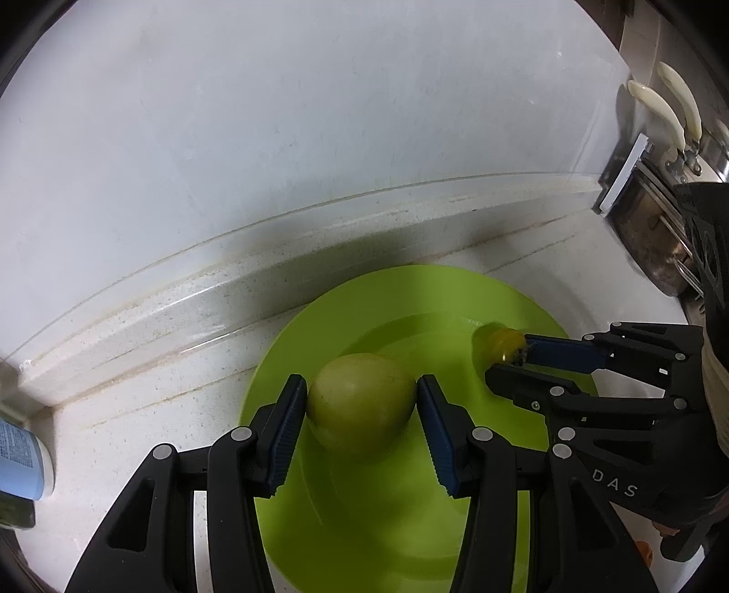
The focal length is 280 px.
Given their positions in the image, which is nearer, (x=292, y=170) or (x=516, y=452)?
(x=516, y=452)

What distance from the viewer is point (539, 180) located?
217 millimetres

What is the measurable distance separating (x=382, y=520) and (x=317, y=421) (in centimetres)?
7.2

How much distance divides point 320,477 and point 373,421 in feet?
0.192

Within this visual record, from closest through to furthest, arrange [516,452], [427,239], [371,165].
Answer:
[516,452] → [371,165] → [427,239]

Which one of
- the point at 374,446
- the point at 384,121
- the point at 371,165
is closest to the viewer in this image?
the point at 374,446

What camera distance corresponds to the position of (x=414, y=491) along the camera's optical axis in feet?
0.399

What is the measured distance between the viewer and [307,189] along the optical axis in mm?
135

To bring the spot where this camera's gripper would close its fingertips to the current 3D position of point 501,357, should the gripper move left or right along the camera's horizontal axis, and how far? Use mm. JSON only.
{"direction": "right", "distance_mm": 80}

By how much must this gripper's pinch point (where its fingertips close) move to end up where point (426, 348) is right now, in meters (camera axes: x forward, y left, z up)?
(0.036, -0.040, 0.011)

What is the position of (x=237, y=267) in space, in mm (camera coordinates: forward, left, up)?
(141, 68, 23)

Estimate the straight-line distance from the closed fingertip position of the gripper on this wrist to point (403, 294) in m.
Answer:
0.067

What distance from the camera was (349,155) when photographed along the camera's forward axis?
129mm

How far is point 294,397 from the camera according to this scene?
0.097 m

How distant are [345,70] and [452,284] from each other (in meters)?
0.142

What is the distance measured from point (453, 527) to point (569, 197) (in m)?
0.356

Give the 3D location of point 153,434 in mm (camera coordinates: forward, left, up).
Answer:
(127, 130, -78)

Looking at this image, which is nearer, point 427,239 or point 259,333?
point 259,333

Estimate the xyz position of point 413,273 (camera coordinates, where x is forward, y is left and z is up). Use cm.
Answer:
(17.9, -3.4, 2.4)

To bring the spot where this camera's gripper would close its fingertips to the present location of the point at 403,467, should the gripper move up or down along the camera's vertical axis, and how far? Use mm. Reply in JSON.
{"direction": "down", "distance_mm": 48}

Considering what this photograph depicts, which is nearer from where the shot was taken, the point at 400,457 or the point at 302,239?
the point at 400,457

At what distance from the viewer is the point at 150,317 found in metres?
0.126

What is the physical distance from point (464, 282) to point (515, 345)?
5.7 centimetres

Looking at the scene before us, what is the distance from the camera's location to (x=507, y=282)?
0.210 meters

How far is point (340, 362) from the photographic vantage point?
0.105 m

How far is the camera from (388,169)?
14.7 cm

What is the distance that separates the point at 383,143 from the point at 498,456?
148 millimetres
